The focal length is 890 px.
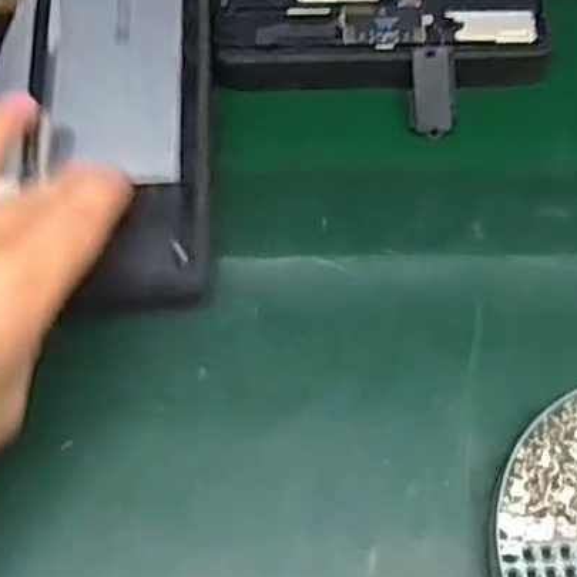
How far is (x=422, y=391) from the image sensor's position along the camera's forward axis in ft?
1.12

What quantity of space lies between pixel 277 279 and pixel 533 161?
0.412 ft

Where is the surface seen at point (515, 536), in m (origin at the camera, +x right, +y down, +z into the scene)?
(0.078, 0.084, 0.307)

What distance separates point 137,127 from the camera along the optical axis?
36.2cm

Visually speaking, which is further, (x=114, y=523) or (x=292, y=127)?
(x=292, y=127)

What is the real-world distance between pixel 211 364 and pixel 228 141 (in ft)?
0.32

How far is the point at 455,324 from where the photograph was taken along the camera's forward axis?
0.35 metres

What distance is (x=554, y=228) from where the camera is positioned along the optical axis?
36.5cm

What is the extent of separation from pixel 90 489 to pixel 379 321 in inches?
4.86

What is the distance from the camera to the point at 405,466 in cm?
32.8

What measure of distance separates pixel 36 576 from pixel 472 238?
0.21 meters

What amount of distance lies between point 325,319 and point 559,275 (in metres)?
0.10

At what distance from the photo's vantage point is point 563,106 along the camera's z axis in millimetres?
395

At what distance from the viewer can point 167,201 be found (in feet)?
1.13

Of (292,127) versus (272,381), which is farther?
(292,127)

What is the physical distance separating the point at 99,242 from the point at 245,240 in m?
0.08

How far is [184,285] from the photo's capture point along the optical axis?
0.34 m

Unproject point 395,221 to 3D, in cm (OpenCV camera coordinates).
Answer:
(4.5, -2.9, 37.2)

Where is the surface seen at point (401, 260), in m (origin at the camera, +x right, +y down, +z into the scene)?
(0.046, -0.012, 0.363)

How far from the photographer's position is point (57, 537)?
330 millimetres
